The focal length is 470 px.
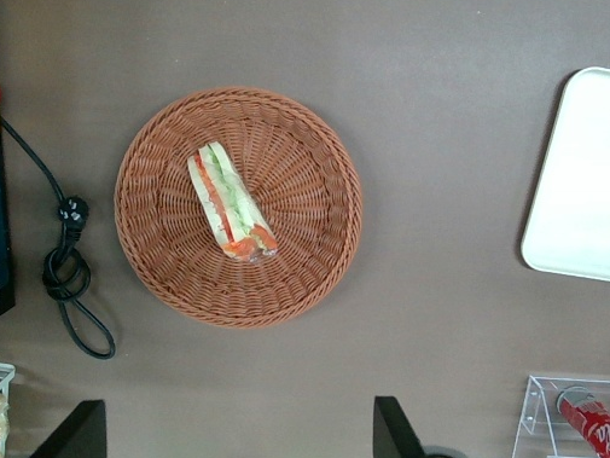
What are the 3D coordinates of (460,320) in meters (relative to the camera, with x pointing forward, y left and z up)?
(0.644, -0.214, -0.126)

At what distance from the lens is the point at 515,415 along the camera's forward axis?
677 millimetres

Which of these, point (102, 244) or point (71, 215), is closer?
point (71, 215)

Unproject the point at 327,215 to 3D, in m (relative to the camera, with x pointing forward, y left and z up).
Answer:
(0.588, -0.029, 0.017)

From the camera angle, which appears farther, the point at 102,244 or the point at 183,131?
the point at 102,244

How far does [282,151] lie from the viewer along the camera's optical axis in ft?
1.889

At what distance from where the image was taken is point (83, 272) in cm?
60.5

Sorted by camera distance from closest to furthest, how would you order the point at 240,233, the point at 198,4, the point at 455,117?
the point at 240,233 → the point at 198,4 → the point at 455,117

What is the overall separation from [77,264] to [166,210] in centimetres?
13.6

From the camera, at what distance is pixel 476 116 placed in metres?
0.584

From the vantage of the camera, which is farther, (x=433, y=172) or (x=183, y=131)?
(x=433, y=172)

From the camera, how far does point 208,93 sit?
0.542 metres

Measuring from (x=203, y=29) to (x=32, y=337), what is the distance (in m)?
0.463

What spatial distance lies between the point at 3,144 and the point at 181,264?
26.3cm

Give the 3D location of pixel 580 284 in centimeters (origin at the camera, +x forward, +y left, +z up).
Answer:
(63.6, -37.6, -7.6)

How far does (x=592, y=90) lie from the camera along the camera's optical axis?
0.579 m

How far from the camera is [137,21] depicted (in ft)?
1.797

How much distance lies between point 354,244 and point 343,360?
183mm

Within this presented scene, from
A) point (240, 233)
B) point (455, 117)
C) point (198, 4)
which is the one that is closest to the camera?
point (240, 233)

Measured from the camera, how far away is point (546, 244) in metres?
0.622

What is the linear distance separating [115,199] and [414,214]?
37.3 centimetres

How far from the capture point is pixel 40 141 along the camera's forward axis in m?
0.575

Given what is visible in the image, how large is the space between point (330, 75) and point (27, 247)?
1.458ft
